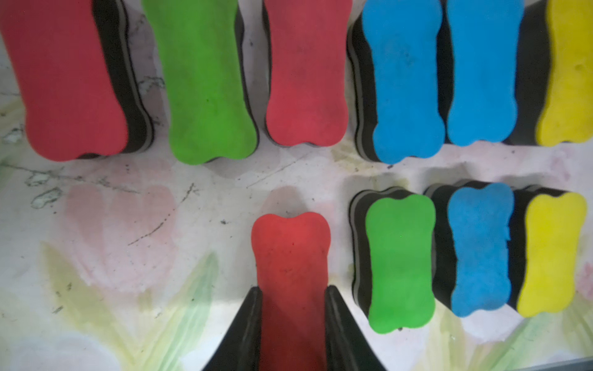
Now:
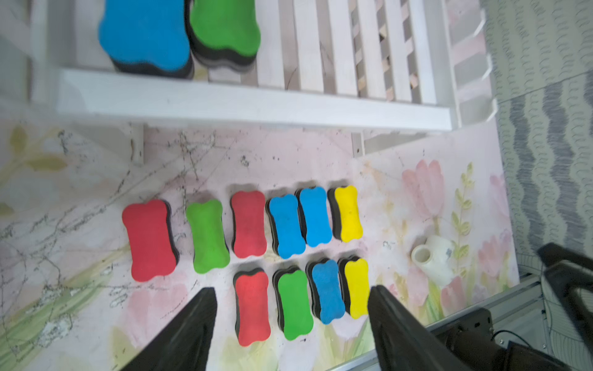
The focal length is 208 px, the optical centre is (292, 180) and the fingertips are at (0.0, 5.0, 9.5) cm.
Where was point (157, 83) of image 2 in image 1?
out of view
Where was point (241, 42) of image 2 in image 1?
out of view
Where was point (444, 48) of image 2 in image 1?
out of view
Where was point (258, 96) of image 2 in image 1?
out of view
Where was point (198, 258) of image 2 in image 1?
[179, 127]
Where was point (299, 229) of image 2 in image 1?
[433, 93]
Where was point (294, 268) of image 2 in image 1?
[402, 192]
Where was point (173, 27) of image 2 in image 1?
out of view
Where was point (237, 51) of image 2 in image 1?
out of view
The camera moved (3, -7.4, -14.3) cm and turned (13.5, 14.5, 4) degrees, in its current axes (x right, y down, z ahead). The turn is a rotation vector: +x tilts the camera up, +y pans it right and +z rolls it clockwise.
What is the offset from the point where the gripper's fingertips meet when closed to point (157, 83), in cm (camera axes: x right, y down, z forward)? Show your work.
In image 1: out of view, so can't triangulate
Depth by eye ≈ 10.8 cm
Right of the camera ≈ -7.0 cm
Down from the camera ≈ -4.7 cm
From the fingertips = (right, down, depth) − fingertips = (-7.0, -4.7, 10.8) − (0.0, 5.0, 9.5) = (-7.0, -9.7, 1.3) cm
Between the fingers? no
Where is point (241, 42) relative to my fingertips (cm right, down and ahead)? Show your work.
In image 1: out of view, so can't triangulate
Depth by eye ≈ 11.7 cm
Right of the camera ≈ -2.9 cm
Down from the camera ≈ -7.3 cm
From the fingertips = (right, down, depth) − fingertips = (-2.9, -7.3, 11.7) − (0.0, 5.0, 9.5) = (-2.9, -12.3, 2.2) cm
Between the fingers? no
